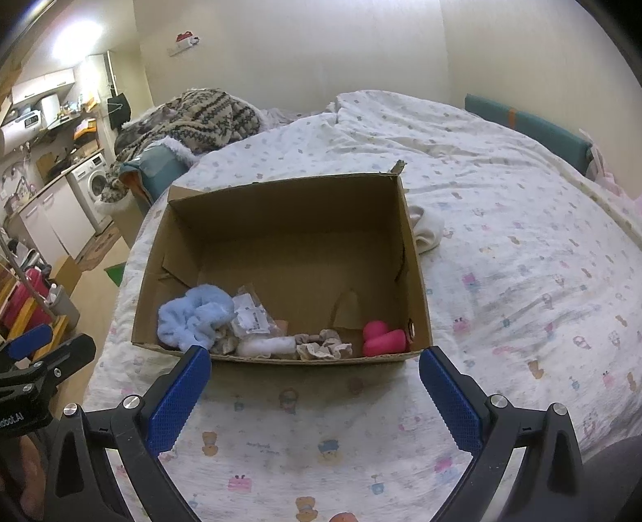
<question>distance from the surface at <417, 76> to the surface at <191, 238>? Reply in plain English.</question>
<answer>Just about 1.831 m.</answer>
<question>Which one is closer up, the surface at <417, 76> or the surface at <206, 161>? Reply in plain English.</question>
<answer>Closer: the surface at <206, 161></answer>
<question>camera to the surface at <279, 106> distance pls
Reply in plain English.</question>
<answer>It's about 1.478 m away.</answer>
